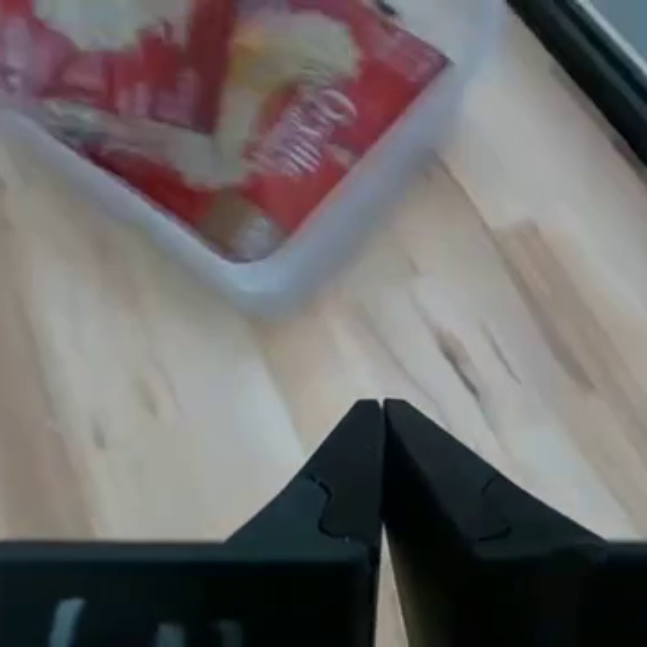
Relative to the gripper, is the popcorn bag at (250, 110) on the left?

yes

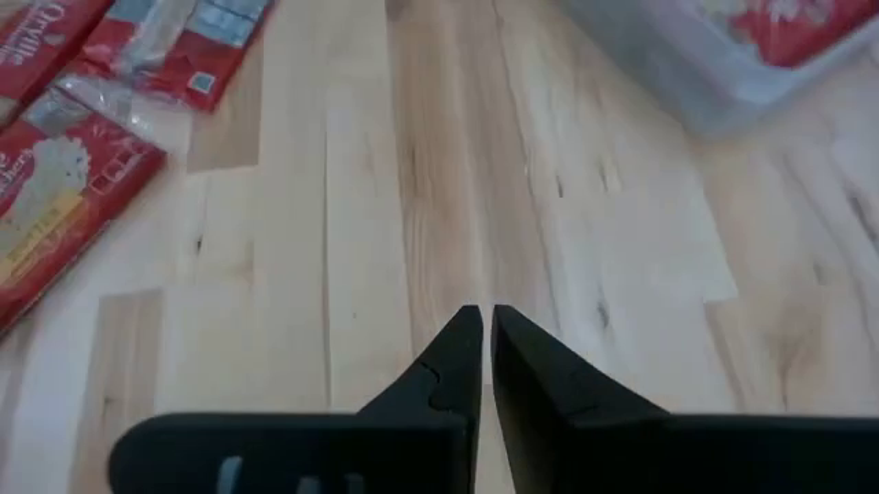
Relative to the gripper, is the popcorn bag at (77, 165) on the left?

yes

